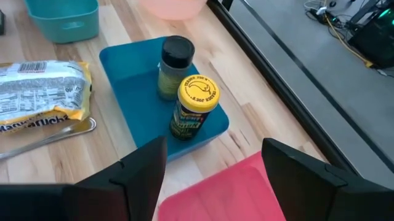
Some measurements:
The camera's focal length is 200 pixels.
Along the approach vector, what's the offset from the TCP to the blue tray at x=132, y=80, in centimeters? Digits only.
25.2
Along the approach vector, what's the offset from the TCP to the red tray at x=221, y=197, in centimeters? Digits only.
13.3
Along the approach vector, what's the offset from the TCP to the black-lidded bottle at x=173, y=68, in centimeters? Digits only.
18.5
